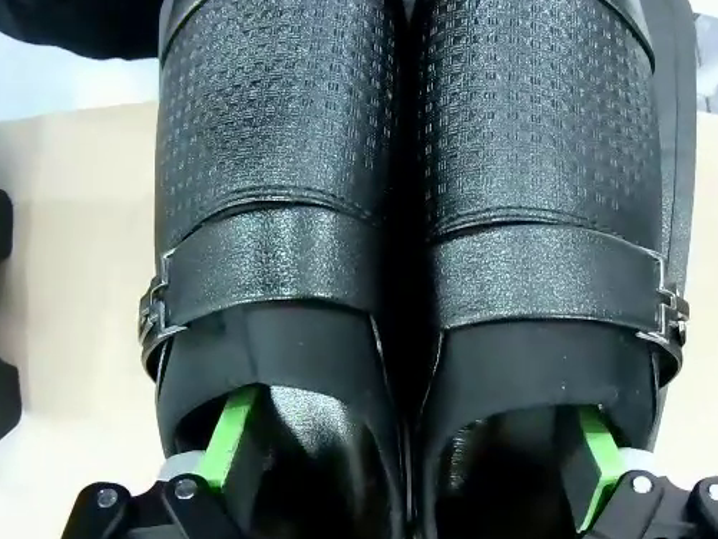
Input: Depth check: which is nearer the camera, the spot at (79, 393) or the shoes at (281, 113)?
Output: the shoes at (281, 113)
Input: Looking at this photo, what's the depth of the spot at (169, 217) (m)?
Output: 0.109 m
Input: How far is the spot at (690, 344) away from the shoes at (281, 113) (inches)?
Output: 11.2 in
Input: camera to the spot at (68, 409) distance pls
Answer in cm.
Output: 30.7 cm
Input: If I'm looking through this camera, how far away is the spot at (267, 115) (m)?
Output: 0.102 m
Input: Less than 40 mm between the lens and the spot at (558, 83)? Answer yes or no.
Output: no
